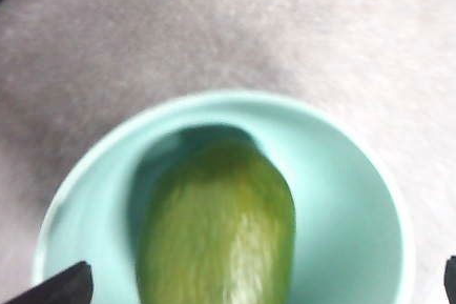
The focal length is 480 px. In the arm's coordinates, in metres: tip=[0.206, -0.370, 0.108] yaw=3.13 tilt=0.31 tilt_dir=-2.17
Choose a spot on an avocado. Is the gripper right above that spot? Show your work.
Avocado: pixel (215, 250)
Going straight down, the gripper lands at: (254, 234)
Error right in the picture: about -0.012 m
Error up in the picture: about -0.006 m
Picture right, in the arm's axes = (cos(yaw), sin(yaw)) = (cos(3.13), sin(3.13)) = (-1.000, 0.012)
Picture up, in the arm's axes = (-sin(yaw), cos(yaw)) = (-0.012, -1.000)
Move = error right * picture right + error up * picture up = -0.012 * (-1.000, 0.012) + (-0.006) * (-0.012, -1.000) = (0.012, 0.006) m
New position = tip + move = (0.206, -0.370) + (0.012, 0.006) = (0.218, -0.364) m
Distance to move = sqrt(0.012^2 + 0.006^2) = 0.013 m
Lined up (within 0.02 m)? 0.013 < 0.02, so yes
